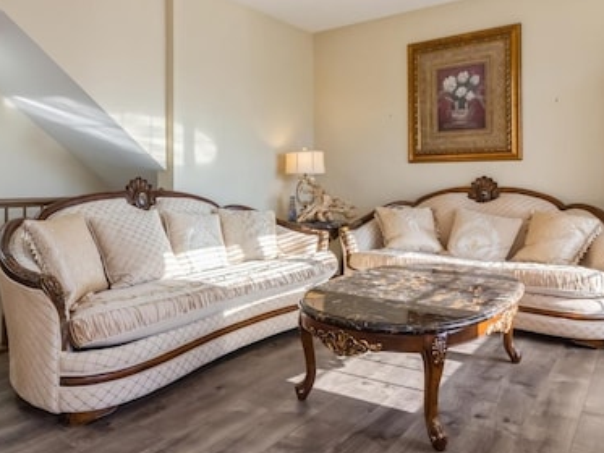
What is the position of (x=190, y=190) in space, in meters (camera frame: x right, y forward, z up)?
(-0.88, 3.90, 0.29)

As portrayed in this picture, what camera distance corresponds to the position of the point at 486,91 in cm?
425

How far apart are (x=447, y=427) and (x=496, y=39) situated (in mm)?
3250

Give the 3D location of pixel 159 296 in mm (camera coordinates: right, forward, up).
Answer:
(-712, 2501, -345)

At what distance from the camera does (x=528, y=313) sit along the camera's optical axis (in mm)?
3333

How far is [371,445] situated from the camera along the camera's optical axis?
2.02 metres

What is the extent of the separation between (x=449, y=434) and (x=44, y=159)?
3664 millimetres

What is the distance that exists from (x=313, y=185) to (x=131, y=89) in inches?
79.8

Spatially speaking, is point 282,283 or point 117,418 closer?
point 117,418

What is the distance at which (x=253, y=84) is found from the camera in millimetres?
4455

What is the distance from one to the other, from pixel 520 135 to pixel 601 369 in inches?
78.4

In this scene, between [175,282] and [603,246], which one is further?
[603,246]

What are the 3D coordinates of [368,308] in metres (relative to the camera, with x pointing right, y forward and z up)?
(0.28, 2.23, -0.35)

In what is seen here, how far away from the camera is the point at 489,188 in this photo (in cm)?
420

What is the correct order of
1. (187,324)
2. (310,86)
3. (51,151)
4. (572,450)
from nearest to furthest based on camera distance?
(572,450), (187,324), (51,151), (310,86)

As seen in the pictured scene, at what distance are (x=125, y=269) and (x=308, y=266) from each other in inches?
51.1

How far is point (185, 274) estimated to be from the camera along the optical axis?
3114 mm

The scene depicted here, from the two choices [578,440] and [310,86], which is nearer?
[578,440]

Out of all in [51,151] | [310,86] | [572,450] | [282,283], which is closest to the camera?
[572,450]

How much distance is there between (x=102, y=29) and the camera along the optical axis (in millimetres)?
3263

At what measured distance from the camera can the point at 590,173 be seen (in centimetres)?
389

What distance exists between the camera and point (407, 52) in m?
4.61

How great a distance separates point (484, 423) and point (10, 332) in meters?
2.14
